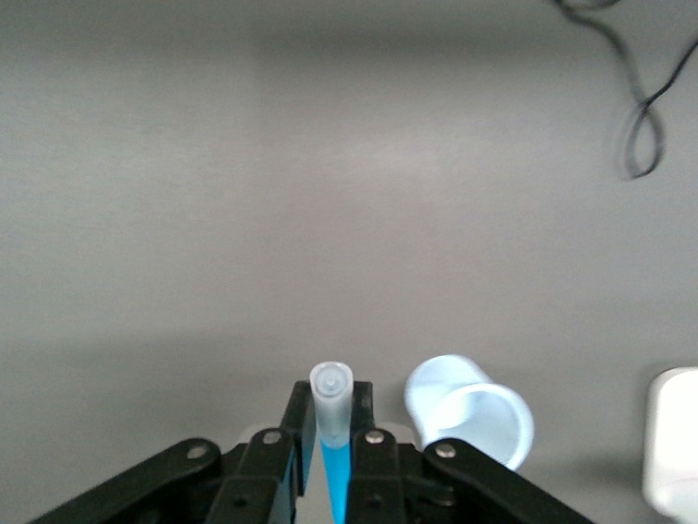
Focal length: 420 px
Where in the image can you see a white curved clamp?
Not in the image
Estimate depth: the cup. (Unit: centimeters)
43.5 centimetres
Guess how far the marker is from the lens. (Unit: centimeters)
13.9 centimetres
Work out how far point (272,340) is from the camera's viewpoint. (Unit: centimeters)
42.6 centimetres
